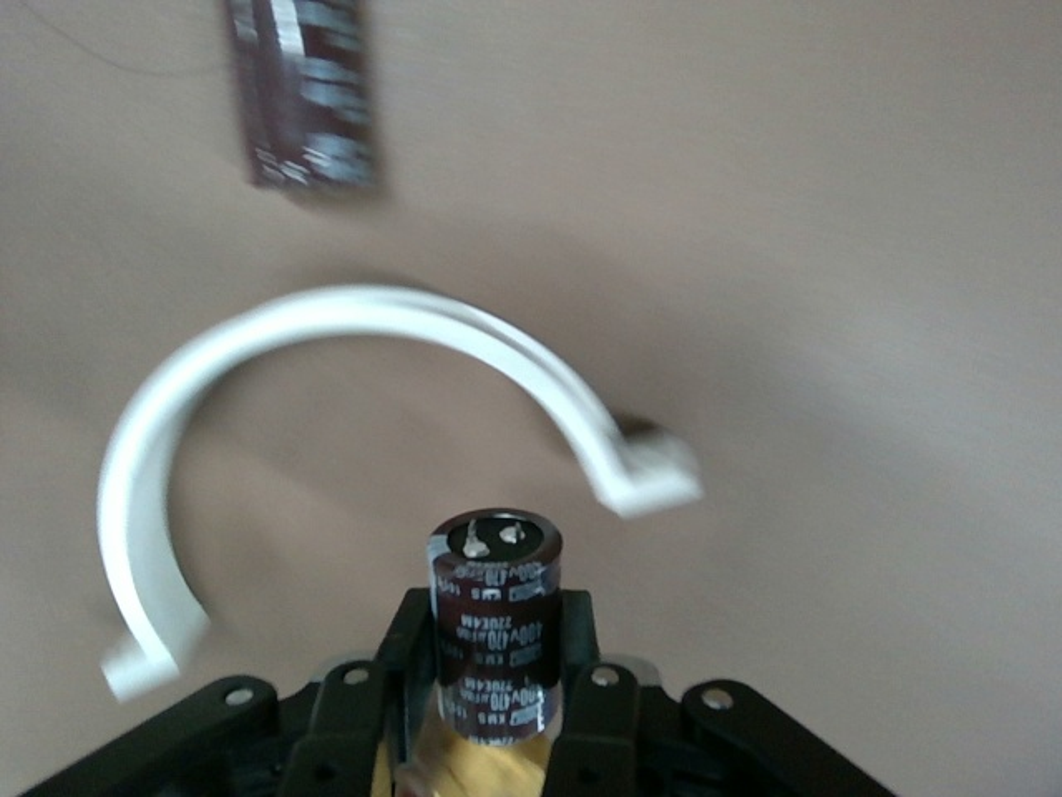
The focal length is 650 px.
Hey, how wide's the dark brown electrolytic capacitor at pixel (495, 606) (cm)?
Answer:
Just about 2.7 cm.
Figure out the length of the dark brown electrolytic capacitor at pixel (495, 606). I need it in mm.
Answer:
I'd put the dark brown electrolytic capacitor at pixel (495, 606) at 52 mm.
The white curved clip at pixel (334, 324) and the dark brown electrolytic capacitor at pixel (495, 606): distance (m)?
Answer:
Estimated: 0.091 m.
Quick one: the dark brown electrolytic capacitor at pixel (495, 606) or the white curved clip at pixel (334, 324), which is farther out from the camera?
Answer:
The white curved clip is farther.
